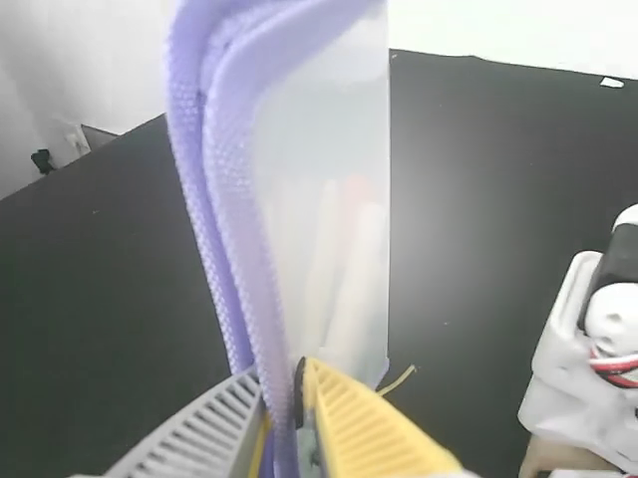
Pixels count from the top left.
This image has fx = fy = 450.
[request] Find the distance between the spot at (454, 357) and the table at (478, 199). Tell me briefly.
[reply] 13.7cm
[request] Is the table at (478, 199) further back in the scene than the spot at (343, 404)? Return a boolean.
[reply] true
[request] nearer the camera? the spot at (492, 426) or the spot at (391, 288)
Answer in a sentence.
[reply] The spot at (492, 426) is closer.
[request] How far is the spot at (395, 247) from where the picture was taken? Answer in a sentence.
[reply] The depth is 32.8cm.
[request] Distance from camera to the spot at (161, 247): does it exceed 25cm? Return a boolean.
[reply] true
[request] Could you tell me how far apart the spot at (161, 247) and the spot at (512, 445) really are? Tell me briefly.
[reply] Approximately 29.8cm.
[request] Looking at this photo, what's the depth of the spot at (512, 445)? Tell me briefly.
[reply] Estimated at 22.3cm.
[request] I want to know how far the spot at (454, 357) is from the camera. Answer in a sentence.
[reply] It's roughly 26.0cm from the lens.
